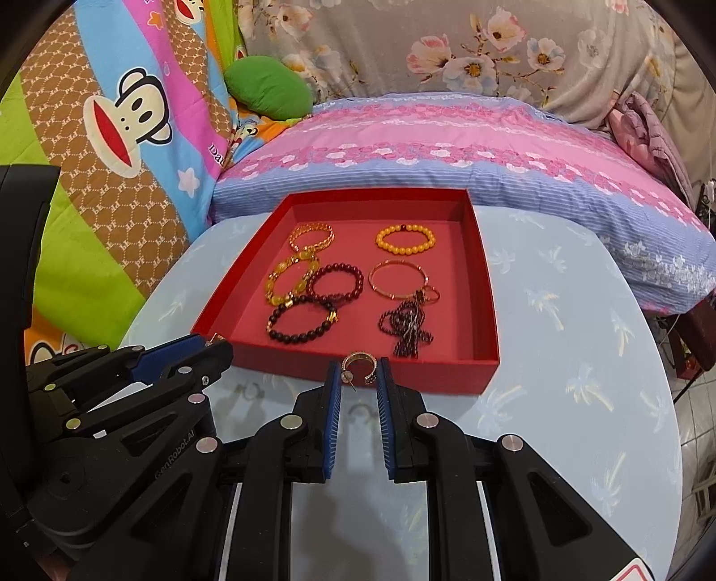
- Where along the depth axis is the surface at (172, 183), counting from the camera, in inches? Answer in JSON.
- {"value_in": 14.6}
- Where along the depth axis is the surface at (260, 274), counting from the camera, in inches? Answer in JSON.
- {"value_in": 12.3}
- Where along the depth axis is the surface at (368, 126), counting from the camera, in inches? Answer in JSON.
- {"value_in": 24.3}
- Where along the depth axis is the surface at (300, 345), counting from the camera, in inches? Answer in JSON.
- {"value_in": 9.7}
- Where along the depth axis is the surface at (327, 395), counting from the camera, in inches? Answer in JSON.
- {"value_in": 3.7}
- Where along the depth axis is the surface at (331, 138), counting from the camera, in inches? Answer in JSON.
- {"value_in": 22.6}
